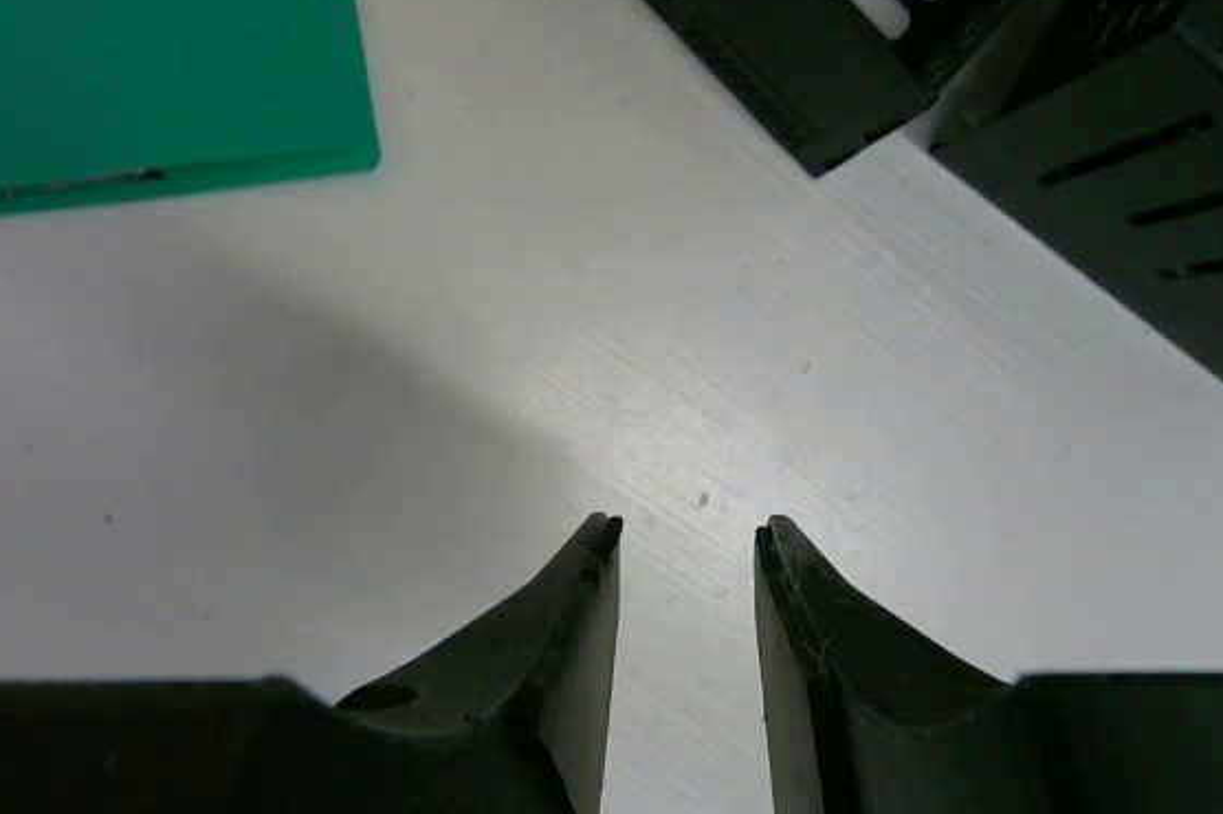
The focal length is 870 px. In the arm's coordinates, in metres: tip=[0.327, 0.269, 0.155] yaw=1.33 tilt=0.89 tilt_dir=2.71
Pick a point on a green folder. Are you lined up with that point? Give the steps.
Green folder: pixel (172, 38)
Going straight down, the gripper lands at: (581, 474)
Gap right in the image ≈ -0.132 m
Gap up in the image ≈ 0.142 m
Image right, in the arm's axes = (cos(yaw), sin(yaw)) = (cos(1.33), sin(1.33)) = (0.238, 0.971)
Image up, in the arm's axes = (-sin(yaw), cos(yaw)) = (-0.971, 0.238)
Move = gap right × image right + gap up × image up = -0.132 × (0.238, 0.971) + 0.142 × (-0.971, 0.238) = (-0.169, -0.094) m
Goal = tip + move = (0.327, 0.269) + (-0.169, -0.094) = (0.158, 0.175) m
Length of the move = √((-0.169)² + (-0.094)²) = 0.193 m
Lined up (within 0.02 m)? 0.193 ≥ 0.02, so no
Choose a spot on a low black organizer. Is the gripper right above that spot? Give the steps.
Low black organizer: pixel (1164, 144)
Going straight down, the gripper lands at: (581, 474)
Gap right in the image ≈ 0.164 m
Gap up in the image ≈ 0.101 m
Image right, in the arm's axes = (cos(yaw), sin(yaw)) = (cos(1.33), sin(1.33)) = (0.238, 0.971)
Image up, in the arm's axes = (-sin(yaw), cos(yaw)) = (-0.971, 0.238)
Move = gap right × image right + gap up × image up = 0.164 × (0.238, 0.971) + 0.101 × (-0.971, 0.238) = (-0.059, 0.183) m
Goal = tip + move = (0.327, 0.269) + (-0.059, 0.183) = (0.268, 0.452) m
Length of the move = √((-0.059)² + 0.183²) = 0.192 m
Lined up (within 0.02 m)? 0.192 ≥ 0.02, so no
